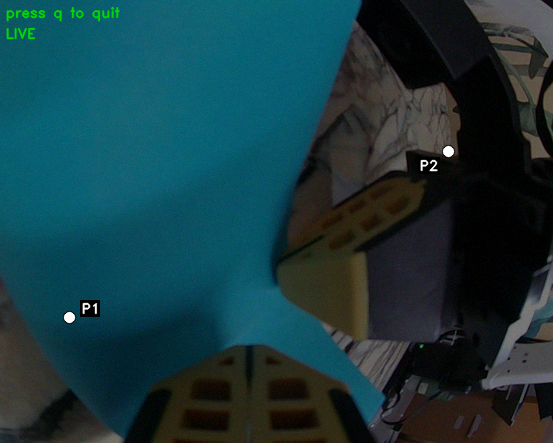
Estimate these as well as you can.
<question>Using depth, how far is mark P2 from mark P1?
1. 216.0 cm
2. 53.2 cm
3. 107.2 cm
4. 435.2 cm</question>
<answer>2</answer>
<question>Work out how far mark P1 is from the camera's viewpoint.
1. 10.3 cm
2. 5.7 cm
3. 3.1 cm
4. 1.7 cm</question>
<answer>2</answer>
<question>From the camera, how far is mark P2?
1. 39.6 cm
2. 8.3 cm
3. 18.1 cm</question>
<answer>1</answer>
